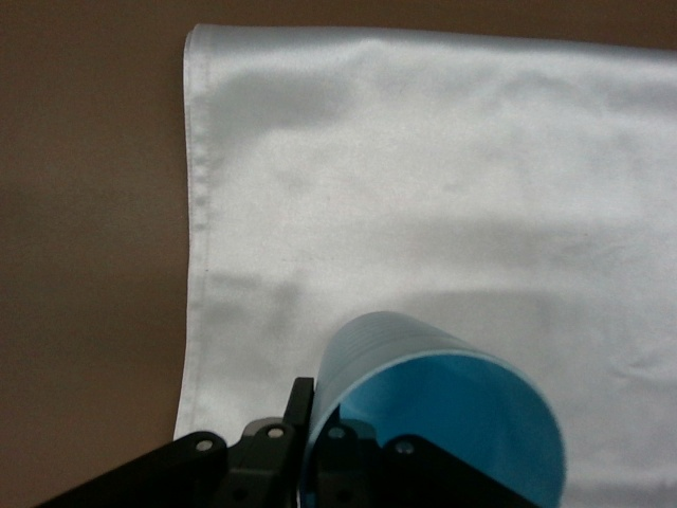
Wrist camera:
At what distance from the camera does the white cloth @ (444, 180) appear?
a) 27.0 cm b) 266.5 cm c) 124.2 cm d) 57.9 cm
a
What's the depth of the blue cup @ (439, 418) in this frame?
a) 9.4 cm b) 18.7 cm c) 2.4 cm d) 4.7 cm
b
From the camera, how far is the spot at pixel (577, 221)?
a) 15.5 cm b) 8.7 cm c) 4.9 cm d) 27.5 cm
d
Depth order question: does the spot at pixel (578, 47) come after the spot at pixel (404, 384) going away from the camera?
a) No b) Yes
b
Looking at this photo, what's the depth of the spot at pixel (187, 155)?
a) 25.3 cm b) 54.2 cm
a
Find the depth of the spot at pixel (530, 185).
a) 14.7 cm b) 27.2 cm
b
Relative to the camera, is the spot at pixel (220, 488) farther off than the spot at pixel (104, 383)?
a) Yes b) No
b
